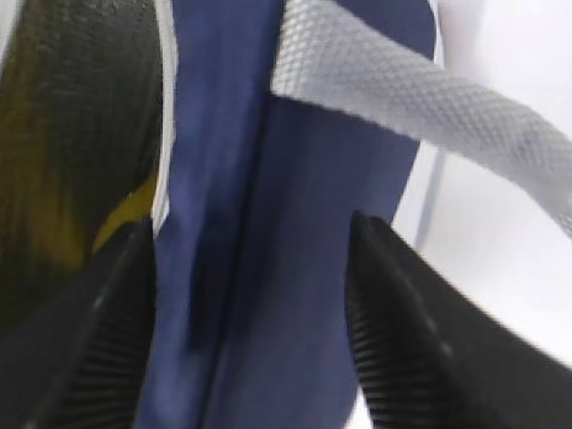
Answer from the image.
(1) Give me the range from the camera to the lunch bag seen at column 252, row 30. Measure in centimetres. Leave out the unit.
Solution: 11.0
(2) What's the planar correction from the current tool axis to the lunch bag seen at column 252, row 30? Measure in centimetres. Leave out the unit. Count left and up as positive.
Solution: -0.1, 4.4
